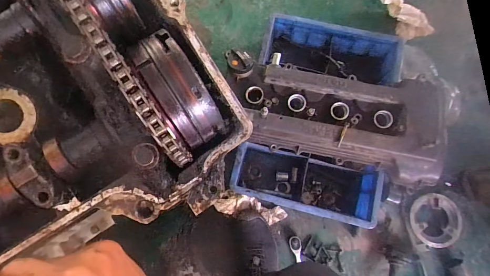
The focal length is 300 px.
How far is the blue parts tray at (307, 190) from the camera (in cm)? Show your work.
Edges: (232, 166), (380, 202)
Physical size ≈ 34.6 cm
Apparent size = √((380 - 232)² + (202 - 166)²) = 152 px
Distance from the camera = focal length × physical size / apparent size = 300 × 34.6 / 152 = 68.3 cm
